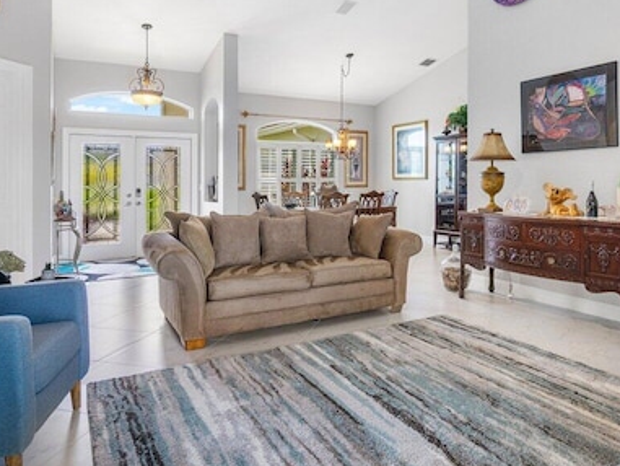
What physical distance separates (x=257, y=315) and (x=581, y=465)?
217cm

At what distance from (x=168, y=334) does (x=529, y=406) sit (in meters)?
2.49

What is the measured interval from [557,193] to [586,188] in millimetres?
329

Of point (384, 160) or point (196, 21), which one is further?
point (384, 160)

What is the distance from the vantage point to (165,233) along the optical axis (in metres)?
3.51

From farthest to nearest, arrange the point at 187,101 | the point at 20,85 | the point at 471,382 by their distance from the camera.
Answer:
the point at 187,101, the point at 20,85, the point at 471,382

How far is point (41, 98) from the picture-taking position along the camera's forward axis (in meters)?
4.58

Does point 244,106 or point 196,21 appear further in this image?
point 244,106

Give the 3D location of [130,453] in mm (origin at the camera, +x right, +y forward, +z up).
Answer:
(-738, 2045, -908)

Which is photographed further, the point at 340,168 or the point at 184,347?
the point at 340,168

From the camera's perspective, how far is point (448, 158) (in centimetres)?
716

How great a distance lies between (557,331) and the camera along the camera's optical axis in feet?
11.4

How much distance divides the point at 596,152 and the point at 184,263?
3.40 metres

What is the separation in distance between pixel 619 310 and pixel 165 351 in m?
3.54

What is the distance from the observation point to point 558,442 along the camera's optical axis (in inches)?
80.0

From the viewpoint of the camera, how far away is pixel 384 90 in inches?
336

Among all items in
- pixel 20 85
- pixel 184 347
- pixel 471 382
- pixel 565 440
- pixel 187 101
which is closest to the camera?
pixel 565 440

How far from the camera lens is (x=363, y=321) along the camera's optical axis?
12.4 ft

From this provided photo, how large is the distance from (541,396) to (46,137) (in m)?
4.81

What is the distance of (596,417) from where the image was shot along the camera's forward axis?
7.28ft

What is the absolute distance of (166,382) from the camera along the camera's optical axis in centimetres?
272

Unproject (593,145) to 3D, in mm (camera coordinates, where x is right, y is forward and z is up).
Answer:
(2373, 3675, 732)

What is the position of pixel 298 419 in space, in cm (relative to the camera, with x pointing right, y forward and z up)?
(-5, 228, -88)
